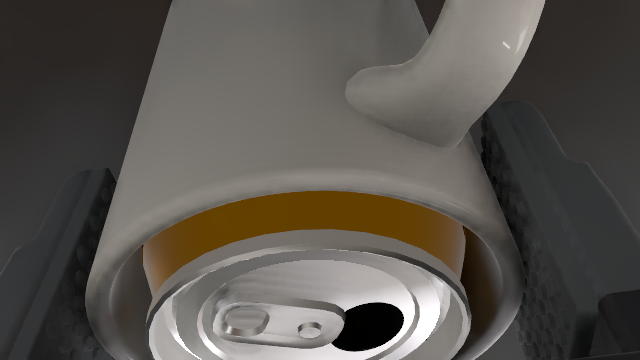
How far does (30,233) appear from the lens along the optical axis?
19.3 centimetres

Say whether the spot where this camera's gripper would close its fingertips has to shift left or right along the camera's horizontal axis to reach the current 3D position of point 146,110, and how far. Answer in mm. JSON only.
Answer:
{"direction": "left", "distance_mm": 31}

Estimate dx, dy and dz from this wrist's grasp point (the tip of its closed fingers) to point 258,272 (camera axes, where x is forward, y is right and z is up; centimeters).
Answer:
(-3.6, -0.7, -1.1)

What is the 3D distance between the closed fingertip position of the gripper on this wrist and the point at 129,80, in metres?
0.16

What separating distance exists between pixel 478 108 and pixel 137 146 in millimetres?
60

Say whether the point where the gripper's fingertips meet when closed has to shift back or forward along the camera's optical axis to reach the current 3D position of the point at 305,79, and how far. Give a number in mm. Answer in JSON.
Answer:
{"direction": "back", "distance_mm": 37}

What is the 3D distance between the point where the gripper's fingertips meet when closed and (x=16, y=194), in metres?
0.12

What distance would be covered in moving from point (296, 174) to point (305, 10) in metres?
0.05

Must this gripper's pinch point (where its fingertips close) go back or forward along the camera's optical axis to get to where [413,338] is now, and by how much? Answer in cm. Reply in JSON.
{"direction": "back", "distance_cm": 1.8}

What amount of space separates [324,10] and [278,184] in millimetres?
48

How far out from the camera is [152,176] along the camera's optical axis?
89 mm

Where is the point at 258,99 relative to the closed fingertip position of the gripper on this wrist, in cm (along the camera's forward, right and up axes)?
(-4.0, -0.7, 1.8)

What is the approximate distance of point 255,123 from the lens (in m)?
0.09

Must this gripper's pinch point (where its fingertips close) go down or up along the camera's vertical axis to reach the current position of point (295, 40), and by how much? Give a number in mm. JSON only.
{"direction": "up", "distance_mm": 30}

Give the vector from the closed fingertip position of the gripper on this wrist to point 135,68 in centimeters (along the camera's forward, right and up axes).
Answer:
(13.2, -8.3, 5.7)

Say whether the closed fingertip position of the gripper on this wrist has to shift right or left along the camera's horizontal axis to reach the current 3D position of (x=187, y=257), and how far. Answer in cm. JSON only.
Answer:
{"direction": "left", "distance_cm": 1.9}

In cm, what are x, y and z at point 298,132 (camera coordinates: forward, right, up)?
(8.4, -0.3, 0.7)

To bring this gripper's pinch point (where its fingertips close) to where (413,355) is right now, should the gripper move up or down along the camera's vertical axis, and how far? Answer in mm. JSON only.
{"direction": "down", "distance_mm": 33}

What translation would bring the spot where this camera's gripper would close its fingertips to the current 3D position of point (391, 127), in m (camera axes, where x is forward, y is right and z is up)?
(-0.043, 0.014, 0.013)

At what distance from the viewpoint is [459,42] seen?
77mm
